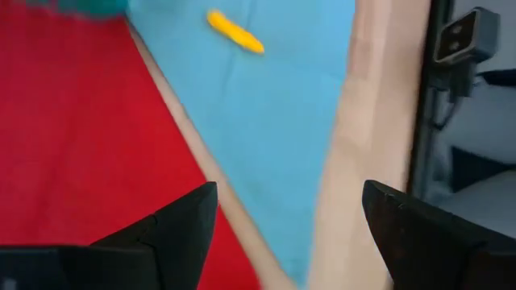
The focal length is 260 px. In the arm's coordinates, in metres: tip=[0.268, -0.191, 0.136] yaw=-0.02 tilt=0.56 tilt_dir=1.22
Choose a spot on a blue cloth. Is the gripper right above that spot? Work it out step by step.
Blue cloth: at (259, 99)
Spot straight below the gripper: (242, 193)
Error right in the image ≈ 0.016 m
Error up in the image ≈ 0.092 m
Image right, in the arm's axes = (cos(yaw), sin(yaw)) = (cos(-0.02), sin(-0.02)) = (1.000, -0.020)
Image up, in the arm's axes = (-sin(yaw), cos(yaw)) = (0.020, 1.000)
Move = error right × image right + error up × image up = 0.016 × (1.000, -0.020) + 0.092 × (0.020, 1.000) = (0.018, 0.092) m
New position = tip + move = (0.268, -0.191) + (0.018, 0.092) = (0.286, -0.099) m
Length of the move = √(0.018² + 0.092²) = 0.094 m
Lined up (within 0.02 m)? 0.094 ≥ 0.02, so no
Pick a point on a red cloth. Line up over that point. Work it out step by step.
Red cloth: at (99, 165)
Spot straight below the gripper: (242, 193)
Error right in the image ≈ -0.126 m
Error up in the image ≈ 0.025 m
Image right, in the arm's axes = (cos(yaw), sin(yaw)) = (cos(-0.02), sin(-0.02)) = (1.000, -0.020)
Image up, in the arm's axes = (-sin(yaw), cos(yaw)) = (0.020, 1.000)
Move = error right × image right + error up × image up = -0.126 × (1.000, -0.020) + 0.025 × (0.020, 1.000) = (-0.126, 0.028) m
New position = tip + move = (0.268, -0.191) + (-0.126, 0.028) = (0.142, -0.163) m
Length of the move = √((-0.126)² + 0.028²) = 0.129 m
Lined up before moving (within 0.02 m)? 0.129 ≥ 0.02, so no
